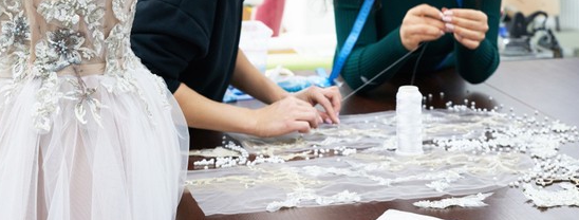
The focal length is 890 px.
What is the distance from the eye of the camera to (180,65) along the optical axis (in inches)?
70.9

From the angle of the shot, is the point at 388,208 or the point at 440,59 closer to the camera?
the point at 388,208

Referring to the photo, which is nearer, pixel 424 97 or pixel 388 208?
pixel 388 208

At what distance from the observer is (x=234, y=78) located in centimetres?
228

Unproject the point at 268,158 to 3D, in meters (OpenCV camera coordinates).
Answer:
(-0.04, 0.10, 1.79)

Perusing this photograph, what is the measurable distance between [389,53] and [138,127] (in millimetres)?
1223

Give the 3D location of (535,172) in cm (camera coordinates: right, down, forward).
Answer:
(45, 12, 164)

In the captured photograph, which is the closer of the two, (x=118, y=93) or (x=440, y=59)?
(x=118, y=93)

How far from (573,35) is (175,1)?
4.28 m

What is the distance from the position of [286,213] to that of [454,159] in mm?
450

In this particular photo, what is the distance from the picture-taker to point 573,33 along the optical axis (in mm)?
5540

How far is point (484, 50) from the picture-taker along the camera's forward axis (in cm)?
243

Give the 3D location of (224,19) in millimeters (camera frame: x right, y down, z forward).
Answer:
(-136, -189, 1868)

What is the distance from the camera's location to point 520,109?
2190 millimetres

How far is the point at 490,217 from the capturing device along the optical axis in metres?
1.43

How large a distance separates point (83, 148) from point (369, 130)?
88 centimetres

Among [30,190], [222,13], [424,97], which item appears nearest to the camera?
[30,190]

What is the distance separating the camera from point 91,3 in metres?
1.25

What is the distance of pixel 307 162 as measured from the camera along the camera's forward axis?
1.75 metres

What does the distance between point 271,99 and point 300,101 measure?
0.97 ft

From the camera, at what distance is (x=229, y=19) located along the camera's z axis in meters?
1.91

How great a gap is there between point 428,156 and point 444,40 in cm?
94

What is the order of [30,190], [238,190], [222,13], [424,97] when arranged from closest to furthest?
[30,190] → [238,190] → [222,13] → [424,97]
